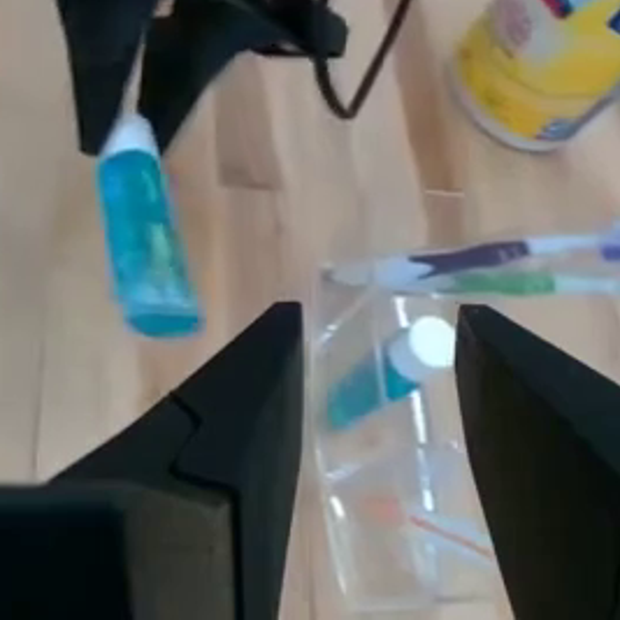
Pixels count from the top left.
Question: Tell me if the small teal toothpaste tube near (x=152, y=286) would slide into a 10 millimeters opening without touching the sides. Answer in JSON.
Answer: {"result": false}

